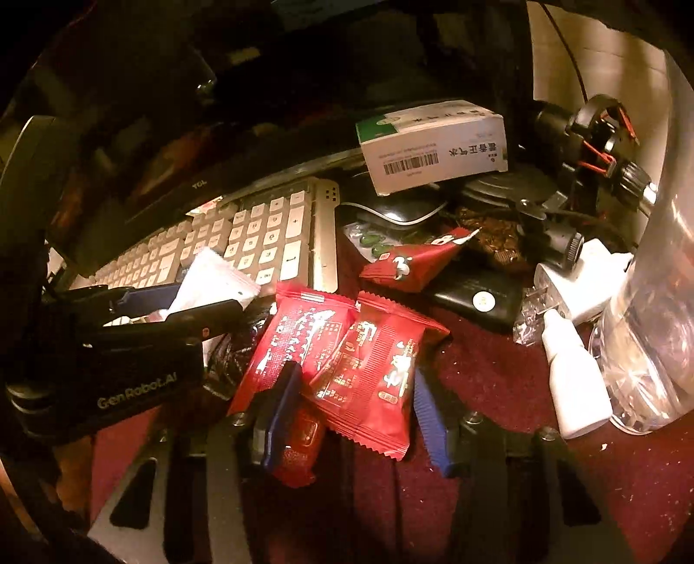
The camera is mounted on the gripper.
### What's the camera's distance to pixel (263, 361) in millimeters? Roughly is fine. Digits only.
132

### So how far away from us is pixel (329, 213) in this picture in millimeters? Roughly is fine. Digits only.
208

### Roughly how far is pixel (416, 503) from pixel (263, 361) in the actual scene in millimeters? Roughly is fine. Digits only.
102

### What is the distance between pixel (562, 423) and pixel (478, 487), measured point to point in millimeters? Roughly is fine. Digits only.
64

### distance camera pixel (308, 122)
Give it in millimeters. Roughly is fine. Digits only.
201

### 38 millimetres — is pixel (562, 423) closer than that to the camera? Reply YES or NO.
NO.

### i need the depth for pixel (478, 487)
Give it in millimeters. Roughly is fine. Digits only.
47

